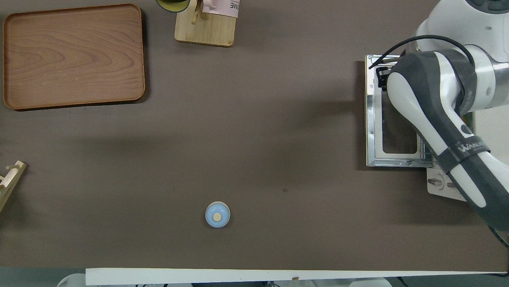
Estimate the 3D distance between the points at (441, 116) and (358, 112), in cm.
44.4
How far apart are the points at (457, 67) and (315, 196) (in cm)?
50.0
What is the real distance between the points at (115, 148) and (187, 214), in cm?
25.7
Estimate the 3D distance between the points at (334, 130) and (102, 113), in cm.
61.6
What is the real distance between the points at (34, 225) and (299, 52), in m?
0.826
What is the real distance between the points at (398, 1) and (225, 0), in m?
0.520
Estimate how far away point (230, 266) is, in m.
0.817
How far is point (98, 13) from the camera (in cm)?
87.4
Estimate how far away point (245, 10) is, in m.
0.880
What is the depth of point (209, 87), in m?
0.857
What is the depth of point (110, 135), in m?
0.845
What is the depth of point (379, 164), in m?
0.813
